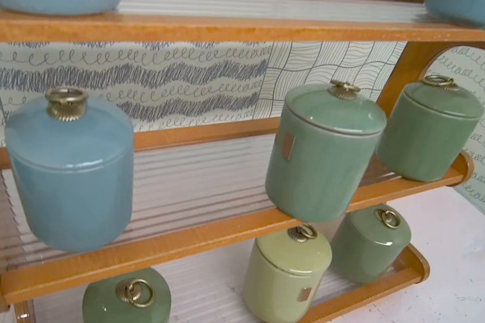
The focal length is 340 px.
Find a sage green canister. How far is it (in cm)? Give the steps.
Pixel: (331, 126)
Endpoints: (277, 131), (365, 169)
Size in the image = √((365 − 277)² + (169 − 131)²) = 96 px
True size ≈ 7.4 cm
Depth = focal length × true size / size in the image = 340 × 7.4 / 96 = 26.2 cm
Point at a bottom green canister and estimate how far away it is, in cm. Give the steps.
Pixel: (372, 237)
Endpoints: (340, 274), (393, 209)
Size in the image = √((393 − 340)² + (274 − 209)²) = 84 px
True size ≈ 9.8 cm
Depth = focal length × true size / size in the image = 340 × 9.8 / 84 = 39.7 cm
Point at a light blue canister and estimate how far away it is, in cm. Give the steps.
Pixel: (69, 133)
Endpoints: (69, 87), (69, 250)
Size in the image = 250 − 87 = 163 px
True size ≈ 9.8 cm
Depth = focal length × true size / size in the image = 340 × 9.8 / 163 = 20.4 cm
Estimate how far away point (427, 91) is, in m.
0.332
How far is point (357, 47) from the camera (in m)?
0.659
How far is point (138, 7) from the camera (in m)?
0.202
